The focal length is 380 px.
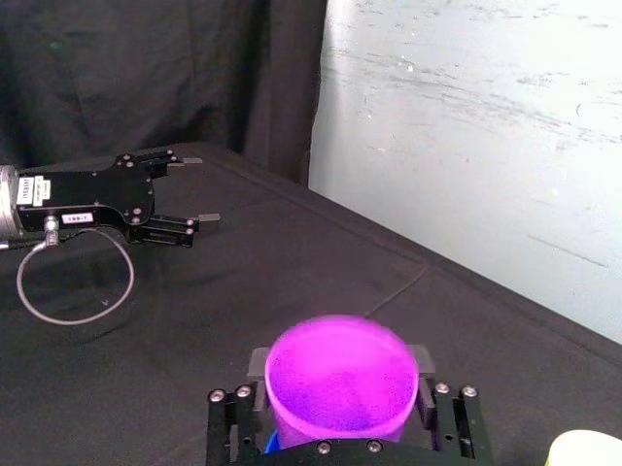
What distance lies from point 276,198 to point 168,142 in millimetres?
319

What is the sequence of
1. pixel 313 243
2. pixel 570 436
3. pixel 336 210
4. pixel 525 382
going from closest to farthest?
1. pixel 570 436
2. pixel 525 382
3. pixel 313 243
4. pixel 336 210

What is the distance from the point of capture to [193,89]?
731 mm

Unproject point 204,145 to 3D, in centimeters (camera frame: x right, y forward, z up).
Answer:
(-23.1, 80.0, 19.7)

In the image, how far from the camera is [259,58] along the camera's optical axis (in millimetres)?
782

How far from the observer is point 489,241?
717 mm

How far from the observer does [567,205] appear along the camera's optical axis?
60.1 centimetres

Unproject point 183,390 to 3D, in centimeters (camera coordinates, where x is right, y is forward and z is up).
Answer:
(-10.4, 30.0, -12.0)

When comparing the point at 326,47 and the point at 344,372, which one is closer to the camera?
the point at 344,372

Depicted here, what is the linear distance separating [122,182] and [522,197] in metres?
0.61

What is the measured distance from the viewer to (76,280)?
1.324 feet

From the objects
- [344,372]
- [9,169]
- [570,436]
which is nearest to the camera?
[344,372]

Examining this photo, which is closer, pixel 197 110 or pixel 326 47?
pixel 197 110

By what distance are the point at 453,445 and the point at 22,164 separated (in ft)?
2.64

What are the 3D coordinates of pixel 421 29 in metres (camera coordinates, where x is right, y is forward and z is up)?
(0.194, 0.693, 0.383)

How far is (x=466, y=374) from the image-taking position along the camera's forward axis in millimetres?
334

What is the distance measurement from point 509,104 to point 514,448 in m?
0.53

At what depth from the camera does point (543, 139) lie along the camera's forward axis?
1.963 ft

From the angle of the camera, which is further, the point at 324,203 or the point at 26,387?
the point at 324,203

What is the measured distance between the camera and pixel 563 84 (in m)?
0.56

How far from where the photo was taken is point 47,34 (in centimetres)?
60.8

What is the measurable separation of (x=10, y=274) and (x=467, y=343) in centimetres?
47.7

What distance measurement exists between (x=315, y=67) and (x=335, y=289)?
1.729ft
